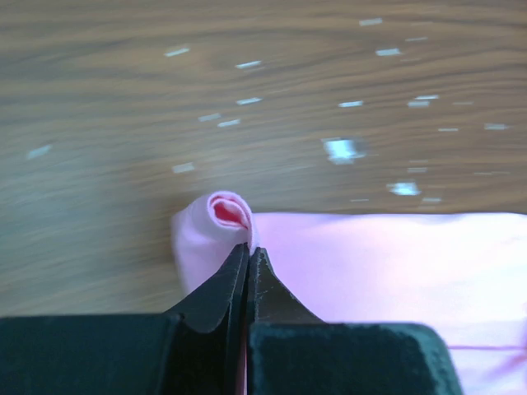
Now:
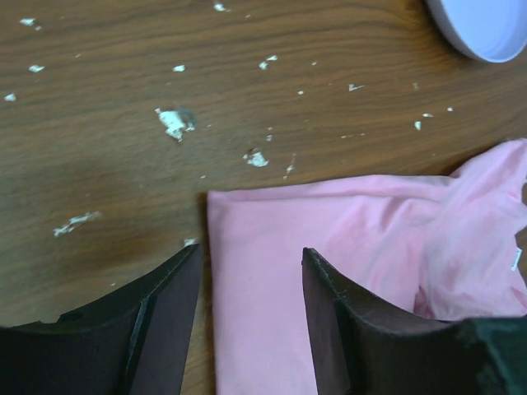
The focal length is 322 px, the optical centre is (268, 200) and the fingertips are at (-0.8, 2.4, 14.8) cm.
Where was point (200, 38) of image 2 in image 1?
[365, 79]
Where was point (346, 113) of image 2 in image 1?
[488, 151]
